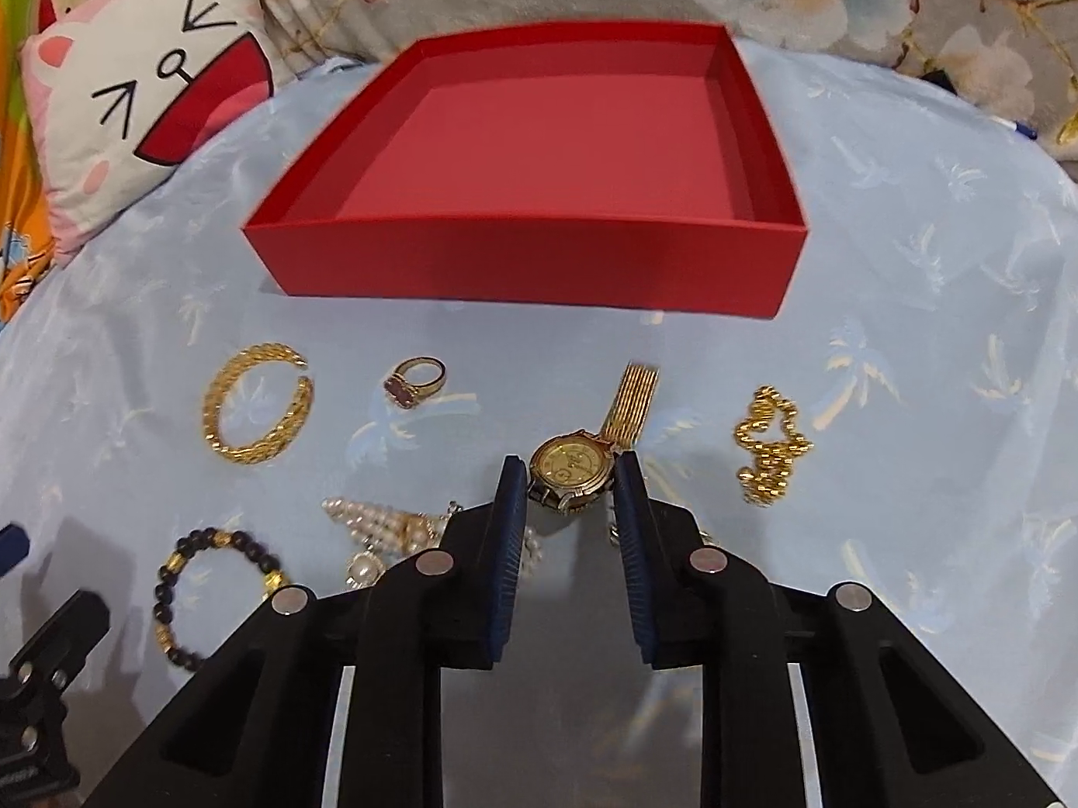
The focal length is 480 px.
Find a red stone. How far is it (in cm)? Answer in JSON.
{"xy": [414, 379], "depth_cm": 17.9}
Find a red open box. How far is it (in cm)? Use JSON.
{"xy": [531, 267], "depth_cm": 17.9}
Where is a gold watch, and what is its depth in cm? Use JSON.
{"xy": [577, 464], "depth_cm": 12.9}
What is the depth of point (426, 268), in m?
0.19
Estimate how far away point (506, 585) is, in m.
0.08
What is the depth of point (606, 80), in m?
0.32
